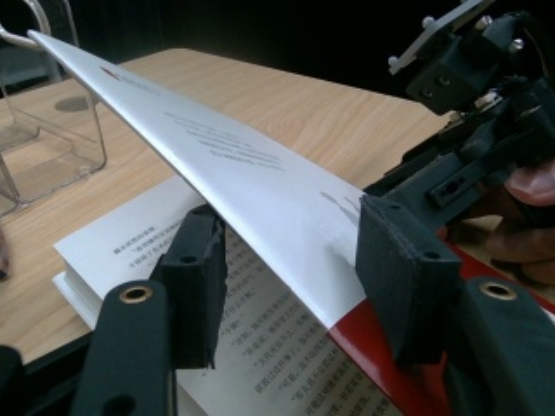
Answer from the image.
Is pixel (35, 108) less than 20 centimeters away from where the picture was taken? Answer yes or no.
no
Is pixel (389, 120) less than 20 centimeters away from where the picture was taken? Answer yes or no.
no
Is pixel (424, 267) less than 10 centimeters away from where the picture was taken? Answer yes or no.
yes
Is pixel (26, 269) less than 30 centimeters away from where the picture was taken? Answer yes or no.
yes
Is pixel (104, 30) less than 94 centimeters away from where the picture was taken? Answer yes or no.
no
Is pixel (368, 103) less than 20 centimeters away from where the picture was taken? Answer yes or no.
no
